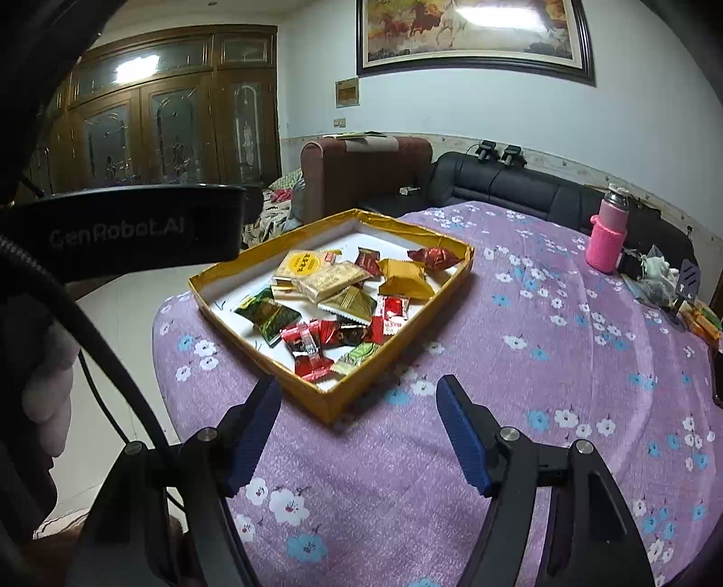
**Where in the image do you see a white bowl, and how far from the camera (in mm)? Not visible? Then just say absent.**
absent

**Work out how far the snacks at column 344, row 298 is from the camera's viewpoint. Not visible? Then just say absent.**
276mm

